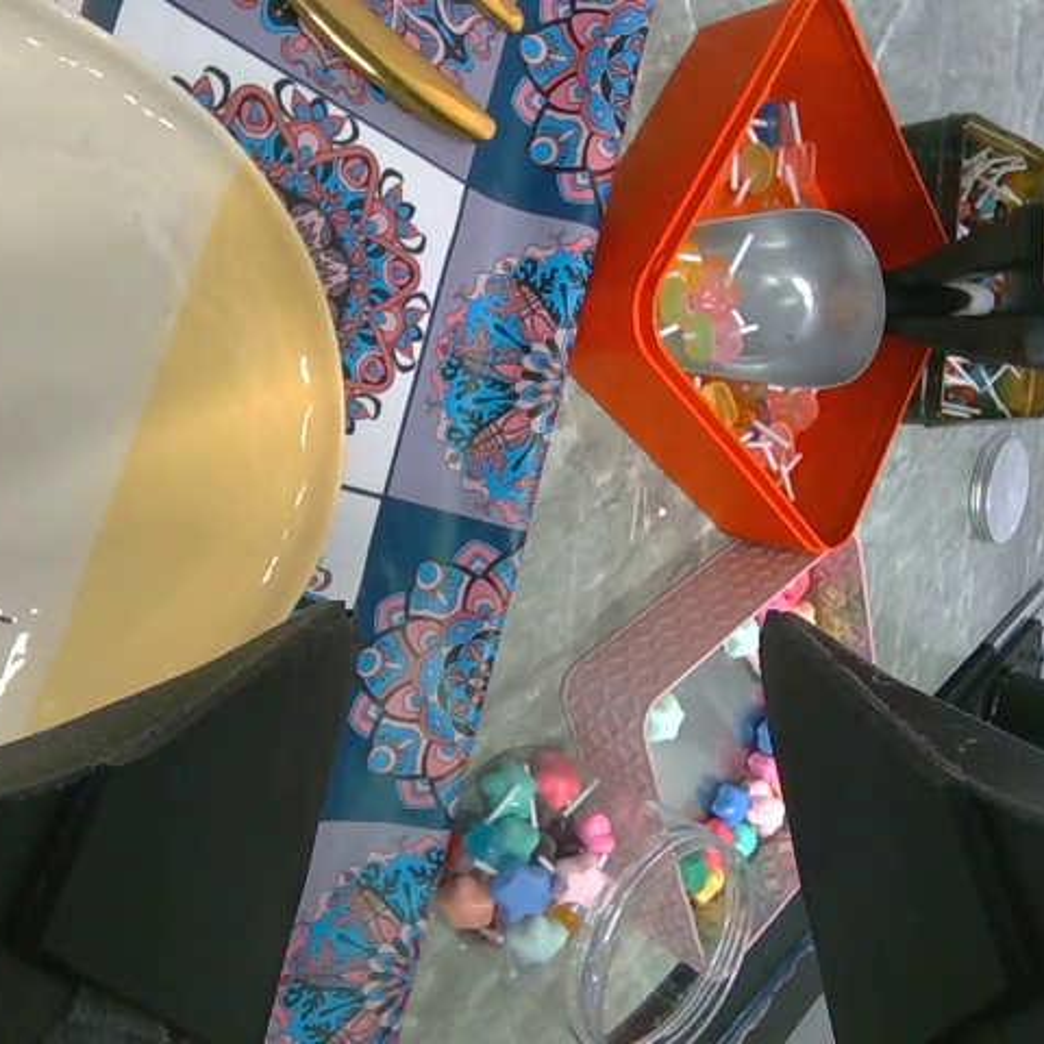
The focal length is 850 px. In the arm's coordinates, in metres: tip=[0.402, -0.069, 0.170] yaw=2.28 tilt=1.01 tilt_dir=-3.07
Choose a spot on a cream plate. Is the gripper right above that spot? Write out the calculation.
Cream plate: pixel (122, 375)
Where the gripper would land: (237, 536)
Gap right in the picture ≈ -0.030 m
Gap up in the picture ≈ 0.048 m
Picture right, in the arm's axes = (cos(yaw), sin(yaw)) = (cos(2.28), sin(2.28)) = (-0.651, 0.759)
Picture up, in the arm's axes = (-sin(yaw), cos(yaw)) = (-0.759, -0.651)
Move = gap right × picture right + gap up × picture up = -0.030 × (-0.651, 0.759) + 0.048 × (-0.759, -0.651) = (-0.017, -0.054) m
New position = tip + move = (0.402, -0.069) + (-0.017, -0.054) = (0.385, -0.123) m
Distance to move = √((-0.017)² + (-0.054)²) = 0.057 m
Lined up (within 0.02 m)? 0.057 ≥ 0.02, so no
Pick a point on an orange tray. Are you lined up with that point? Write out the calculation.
Orange tray: pixel (862, 162)
Where the gripper would land: (237, 536)
Gap right in the picture ≈ 0.304 m
Gap up in the picture ≈ 0.165 m
Picture right, in the arm's axes = (cos(yaw), sin(yaw)) = (cos(2.28), sin(2.28)) = (-0.651, 0.759)
Picture up, in the arm's axes = (-sin(yaw), cos(yaw)) = (-0.759, -0.651)
Move = gap right × picture right + gap up × picture up = 0.304 × (-0.651, 0.759) + 0.165 × (-0.759, -0.651) = (-0.323, 0.123) m
New position = tip + move = (0.402, -0.069) + (-0.323, 0.123) = (0.079, 0.054) m
Distance to move = √((-0.323)² + 0.123²) = 0.346 m
Lined up (within 0.02 m)? 0.346 ≥ 0.02, so no
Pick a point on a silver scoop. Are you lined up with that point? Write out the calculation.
Silver scoop: pixel (808, 272)
Where the gripper would land: (237, 536)
Gap right in the picture ≈ 0.248 m
Gap up in the picture ≈ 0.103 m
Picture right, in the arm's axes = (cos(yaw), sin(yaw)) = (cos(2.28), sin(2.28)) = (-0.651, 0.759)
Picture up, in the arm's axes = (-sin(yaw), cos(yaw)) = (-0.759, -0.651)
Move = gap right × picture right + gap up × picture up = 0.248 × (-0.651, 0.759) + 0.103 × (-0.759, -0.651) = (-0.240, 0.121) m
New position = tip + move = (0.402, -0.069) + (-0.240, 0.121) = (0.162, 0.052) m
Distance to move = √((-0.240)² + 0.121²) = 0.269 m
Lined up (within 0.02 m)? 0.269 ≥ 0.02, so no
